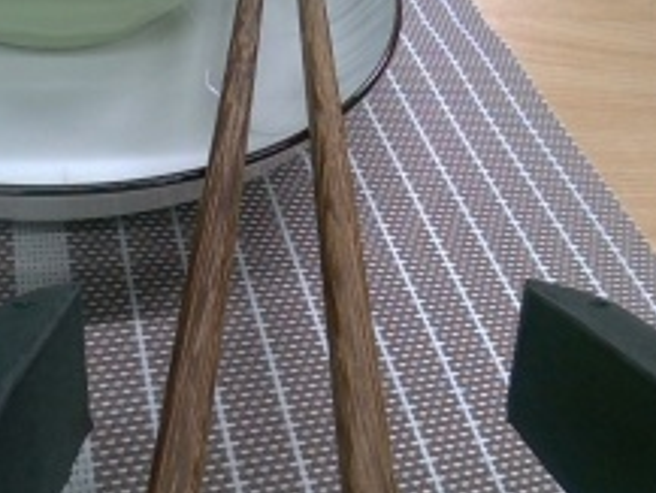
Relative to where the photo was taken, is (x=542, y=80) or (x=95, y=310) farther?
(x=542, y=80)

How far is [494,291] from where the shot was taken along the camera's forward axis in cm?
16.4

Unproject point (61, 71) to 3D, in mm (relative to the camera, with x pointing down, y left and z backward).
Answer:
(-44, 66, -158)

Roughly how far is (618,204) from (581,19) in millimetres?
101

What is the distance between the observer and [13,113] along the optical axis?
14.6 cm

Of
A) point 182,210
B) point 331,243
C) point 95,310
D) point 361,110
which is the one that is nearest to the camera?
point 331,243

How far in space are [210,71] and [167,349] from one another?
0.083 m

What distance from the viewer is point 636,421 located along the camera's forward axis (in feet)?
0.252

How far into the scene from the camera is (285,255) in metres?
0.152

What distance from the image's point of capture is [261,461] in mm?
119

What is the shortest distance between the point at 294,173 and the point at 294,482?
0.264 ft

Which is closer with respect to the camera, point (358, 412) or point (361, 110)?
point (358, 412)

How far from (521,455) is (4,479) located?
10.6 centimetres

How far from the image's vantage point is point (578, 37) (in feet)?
0.849

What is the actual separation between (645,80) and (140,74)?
0.179m

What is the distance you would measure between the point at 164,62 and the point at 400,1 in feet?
0.203

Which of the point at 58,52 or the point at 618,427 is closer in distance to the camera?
the point at 618,427

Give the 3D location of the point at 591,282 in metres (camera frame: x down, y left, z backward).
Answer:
(0.009, -0.065, -0.176)

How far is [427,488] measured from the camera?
4.96 inches

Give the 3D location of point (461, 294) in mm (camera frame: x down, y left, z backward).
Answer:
(12, -30, -160)

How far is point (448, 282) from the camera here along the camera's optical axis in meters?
0.161

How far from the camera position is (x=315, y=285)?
0.149 metres

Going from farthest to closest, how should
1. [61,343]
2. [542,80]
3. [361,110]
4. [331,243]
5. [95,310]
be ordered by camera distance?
[542,80] > [361,110] > [95,310] > [331,243] > [61,343]
